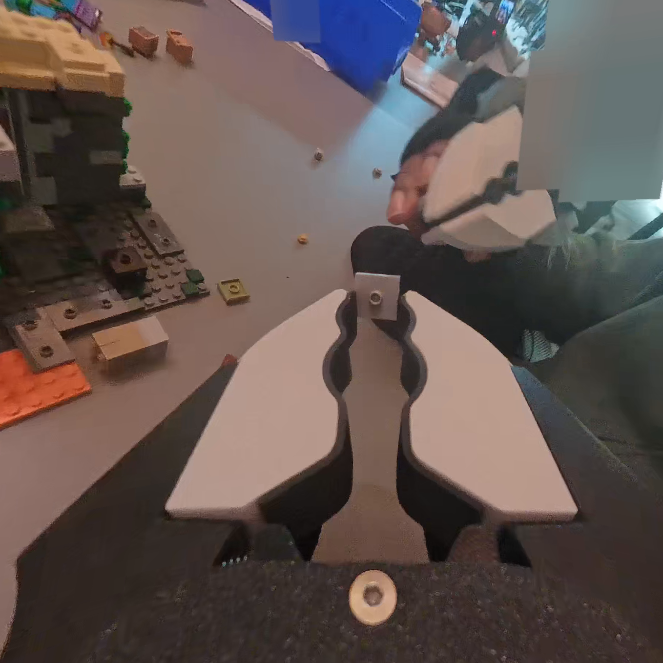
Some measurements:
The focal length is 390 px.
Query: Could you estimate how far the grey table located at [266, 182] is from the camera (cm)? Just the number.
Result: 35.0
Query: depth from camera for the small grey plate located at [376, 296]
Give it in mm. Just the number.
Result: 137
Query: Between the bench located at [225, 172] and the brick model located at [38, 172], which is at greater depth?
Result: bench
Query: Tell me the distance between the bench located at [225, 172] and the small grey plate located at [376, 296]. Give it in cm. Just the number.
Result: 25.0
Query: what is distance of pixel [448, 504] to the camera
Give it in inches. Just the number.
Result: 2.6
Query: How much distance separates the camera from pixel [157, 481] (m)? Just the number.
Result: 0.071
